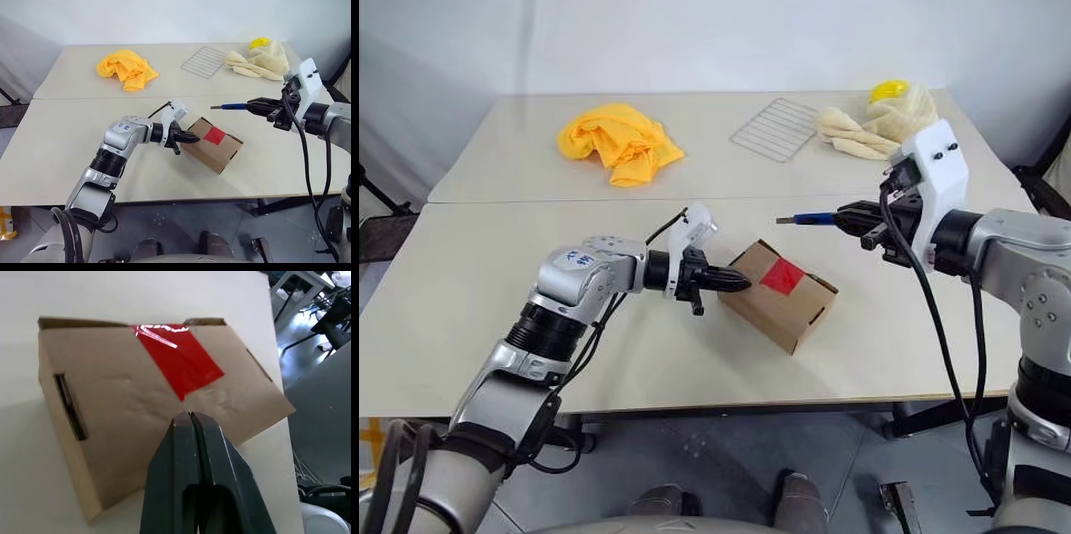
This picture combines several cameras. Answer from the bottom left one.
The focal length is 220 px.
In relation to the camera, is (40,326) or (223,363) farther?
(223,363)

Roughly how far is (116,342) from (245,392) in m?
0.09

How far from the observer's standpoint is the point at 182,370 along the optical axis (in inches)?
5.04

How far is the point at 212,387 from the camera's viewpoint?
0.13 metres

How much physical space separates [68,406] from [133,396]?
0.094ft

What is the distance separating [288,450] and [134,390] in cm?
16.6

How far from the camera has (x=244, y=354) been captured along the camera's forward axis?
0.16m

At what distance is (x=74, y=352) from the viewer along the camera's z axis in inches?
4.20

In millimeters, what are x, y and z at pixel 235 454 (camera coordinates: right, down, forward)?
(19, 15, 66)

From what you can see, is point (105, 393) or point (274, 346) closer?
point (105, 393)

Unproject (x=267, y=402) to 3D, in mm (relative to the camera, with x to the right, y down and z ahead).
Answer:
(62, -1, 143)

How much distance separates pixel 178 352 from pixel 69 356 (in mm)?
62

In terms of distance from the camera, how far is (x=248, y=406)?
0.439ft

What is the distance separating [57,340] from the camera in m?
0.11

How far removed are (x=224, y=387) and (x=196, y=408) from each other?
0.099 ft

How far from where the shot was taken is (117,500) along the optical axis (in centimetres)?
7.9

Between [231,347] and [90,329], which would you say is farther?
[231,347]

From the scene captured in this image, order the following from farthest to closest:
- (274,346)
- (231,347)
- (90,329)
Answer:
(274,346) → (231,347) → (90,329)

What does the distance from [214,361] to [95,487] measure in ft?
0.34

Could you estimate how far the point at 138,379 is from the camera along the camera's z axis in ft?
0.37

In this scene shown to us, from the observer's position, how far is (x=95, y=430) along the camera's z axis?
0.09 meters

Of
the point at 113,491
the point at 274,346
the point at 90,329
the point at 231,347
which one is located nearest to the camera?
the point at 113,491

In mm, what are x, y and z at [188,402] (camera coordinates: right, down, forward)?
(7, -1, 116)
